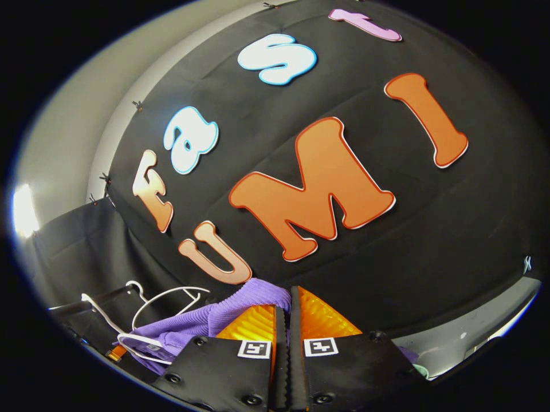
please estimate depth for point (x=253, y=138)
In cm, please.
46.7 cm
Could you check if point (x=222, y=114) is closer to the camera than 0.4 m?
no
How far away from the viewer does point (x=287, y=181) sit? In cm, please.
46.9 cm
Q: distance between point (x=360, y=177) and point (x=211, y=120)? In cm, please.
46.8 cm
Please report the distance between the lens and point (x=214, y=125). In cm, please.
48.9 cm
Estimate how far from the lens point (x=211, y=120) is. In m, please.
0.489 m
